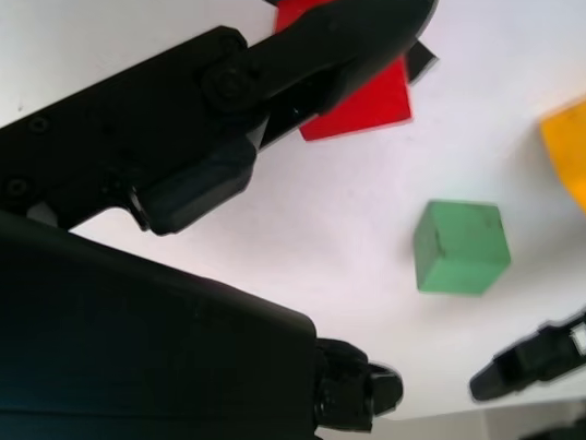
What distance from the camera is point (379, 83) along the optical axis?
6.56 inches

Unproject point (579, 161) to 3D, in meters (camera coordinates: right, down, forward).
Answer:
(0.139, -0.029, 0.210)

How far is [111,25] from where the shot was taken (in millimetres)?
209

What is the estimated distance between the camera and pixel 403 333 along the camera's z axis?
514 mm

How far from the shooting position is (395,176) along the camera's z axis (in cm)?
28.8

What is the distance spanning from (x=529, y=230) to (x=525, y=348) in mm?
89

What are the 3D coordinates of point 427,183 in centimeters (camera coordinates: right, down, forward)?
(9.1, -2.5, 29.3)

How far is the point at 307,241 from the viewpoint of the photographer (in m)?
0.364

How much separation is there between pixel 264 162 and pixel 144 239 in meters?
0.163

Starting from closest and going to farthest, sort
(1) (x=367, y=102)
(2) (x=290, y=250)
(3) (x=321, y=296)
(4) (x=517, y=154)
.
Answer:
(1) (x=367, y=102), (4) (x=517, y=154), (2) (x=290, y=250), (3) (x=321, y=296)

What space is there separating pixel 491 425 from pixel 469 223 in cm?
129.5

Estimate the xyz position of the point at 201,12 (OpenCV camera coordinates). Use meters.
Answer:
(-0.043, -0.098, 0.199)

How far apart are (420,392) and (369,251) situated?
0.458m

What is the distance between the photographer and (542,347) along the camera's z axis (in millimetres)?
282

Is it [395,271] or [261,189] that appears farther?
[395,271]

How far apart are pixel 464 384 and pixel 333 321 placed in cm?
30.1

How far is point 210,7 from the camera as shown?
19.7cm

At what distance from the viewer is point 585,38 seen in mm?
200

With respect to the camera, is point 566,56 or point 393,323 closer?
point 566,56

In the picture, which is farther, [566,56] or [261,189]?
[261,189]

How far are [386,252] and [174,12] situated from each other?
25.1 centimetres

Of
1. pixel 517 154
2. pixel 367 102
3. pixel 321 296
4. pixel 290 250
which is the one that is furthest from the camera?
pixel 321 296

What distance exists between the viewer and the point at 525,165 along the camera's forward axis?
27.0 centimetres
